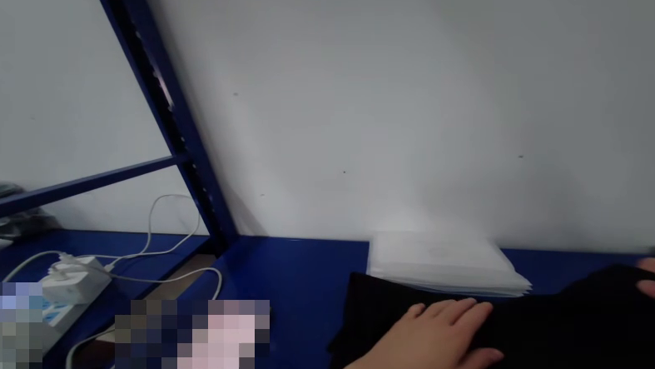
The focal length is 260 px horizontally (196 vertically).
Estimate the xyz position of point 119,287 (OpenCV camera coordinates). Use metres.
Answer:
(-0.351, 0.229, 0.399)

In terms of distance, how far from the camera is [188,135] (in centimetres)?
42.5

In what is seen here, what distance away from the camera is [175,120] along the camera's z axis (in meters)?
0.415

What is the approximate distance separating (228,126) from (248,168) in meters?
0.092

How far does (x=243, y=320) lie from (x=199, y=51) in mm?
479

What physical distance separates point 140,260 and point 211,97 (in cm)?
41.5

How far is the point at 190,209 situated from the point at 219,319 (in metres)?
0.326

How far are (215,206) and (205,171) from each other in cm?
9.0

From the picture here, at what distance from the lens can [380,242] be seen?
42.5 centimetres

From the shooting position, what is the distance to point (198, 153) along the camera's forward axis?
0.438 metres

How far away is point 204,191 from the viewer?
46.5cm

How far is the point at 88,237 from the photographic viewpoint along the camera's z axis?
0.645 meters

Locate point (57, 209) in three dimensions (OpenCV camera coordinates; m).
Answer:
(-0.655, 0.081, 0.600)

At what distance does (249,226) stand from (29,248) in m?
0.660

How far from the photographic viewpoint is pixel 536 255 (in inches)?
15.01

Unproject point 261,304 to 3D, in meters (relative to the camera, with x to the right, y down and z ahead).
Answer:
(-0.087, 0.209, 0.313)

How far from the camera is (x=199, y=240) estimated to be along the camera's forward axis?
1.652 ft

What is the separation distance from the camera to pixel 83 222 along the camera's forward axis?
60.4cm
